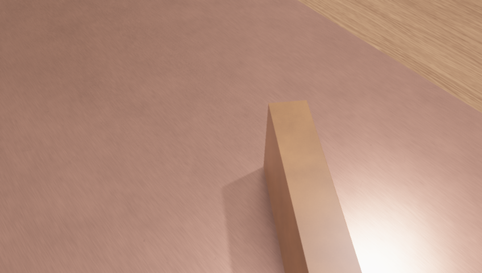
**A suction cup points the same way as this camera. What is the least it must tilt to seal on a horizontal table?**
42°

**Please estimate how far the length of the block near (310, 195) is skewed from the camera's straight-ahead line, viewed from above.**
8°

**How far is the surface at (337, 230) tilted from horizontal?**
0°

